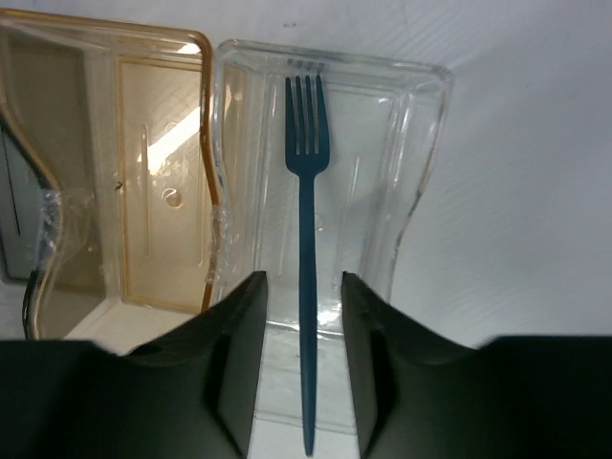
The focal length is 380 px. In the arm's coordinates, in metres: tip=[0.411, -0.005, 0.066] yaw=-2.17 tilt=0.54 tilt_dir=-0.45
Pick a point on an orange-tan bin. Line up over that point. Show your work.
Orange-tan bin: at (206, 115)
Going straight down, the gripper lands at: (309, 250)
Offset right in the image: about -0.055 m
Offset up in the image: about 0.062 m
Image right, in the arm's axes = (cos(yaw), sin(yaw)) = (cos(-2.17), sin(-2.17)) = (-0.564, -0.826)
Image up, in the arm's axes = (-sin(yaw), cos(yaw)) = (0.826, -0.564)
Move = offset right * image right + offset up * image up = -0.055 * (-0.564, -0.826) + 0.062 * (0.826, -0.564) = (0.082, 0.010) m
New position = tip + move = (0.411, -0.005) + (0.082, 0.010) = (0.493, 0.005) m
Length of the move = sqrt(0.082^2 + 0.010^2) = 0.083 m
Lined up already (within 0.02 m)? 0.083 >= 0.02, so no
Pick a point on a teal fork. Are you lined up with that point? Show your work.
Teal fork: at (306, 191)
Going straight down, the gripper lands at: (309, 250)
Offset right in the image: about -0.002 m
Offset up in the image: about 0.025 m
Image right, in the arm's axes = (cos(yaw), sin(yaw)) = (cos(-2.17), sin(-2.17)) = (-0.564, -0.826)
Image up, in the arm's axes = (-sin(yaw), cos(yaw)) = (0.826, -0.564)
Move = offset right * image right + offset up * image up = -0.002 * (-0.564, -0.826) + 0.025 * (0.826, -0.564) = (0.022, -0.012) m
New position = tip + move = (0.411, -0.005) + (0.022, -0.012) = (0.433, -0.017) m
Length of the move = sqrt(0.022^2 + (-0.012)^2) = 0.025 m
Lined up (within 0.02 m)? 0.025 >= 0.02, so no
